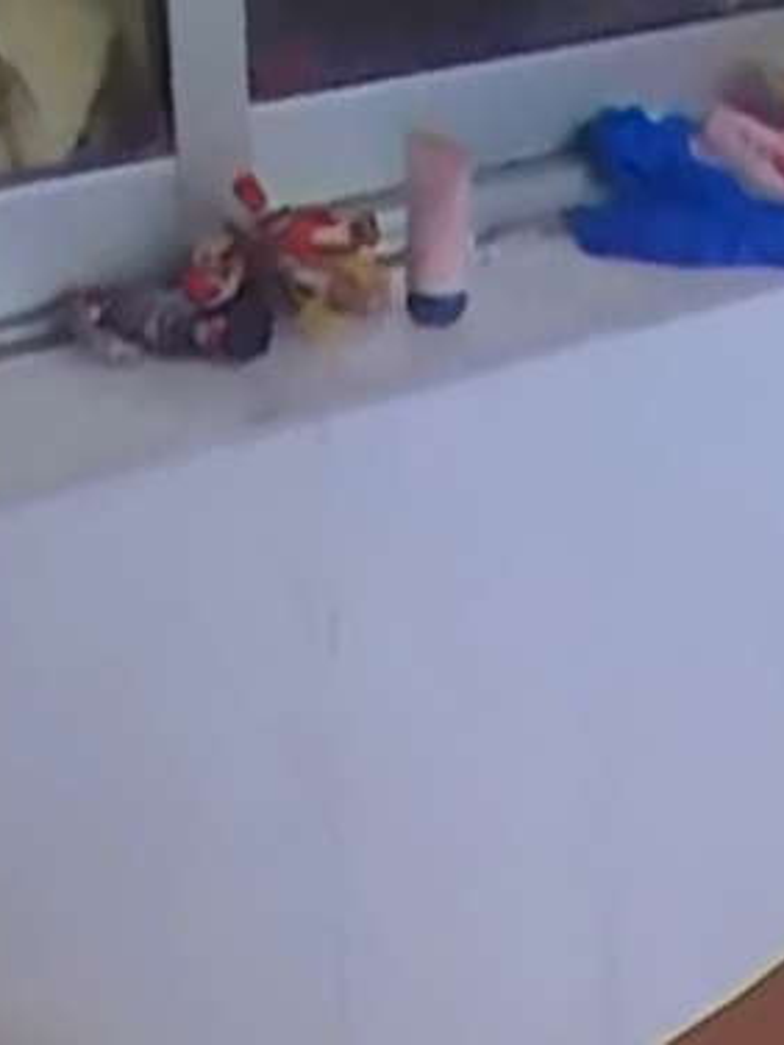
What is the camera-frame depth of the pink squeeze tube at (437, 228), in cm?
97.7
